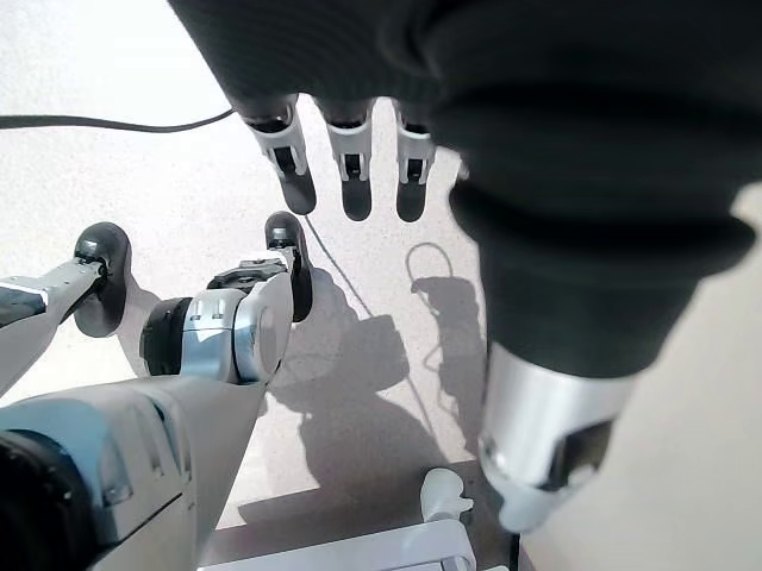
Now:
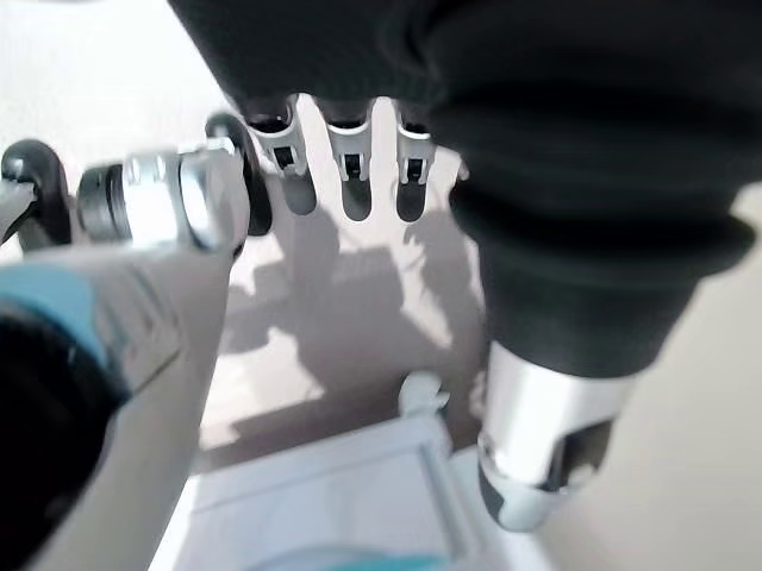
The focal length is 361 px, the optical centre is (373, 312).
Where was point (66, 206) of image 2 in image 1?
[125, 282]
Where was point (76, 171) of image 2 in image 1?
[145, 254]
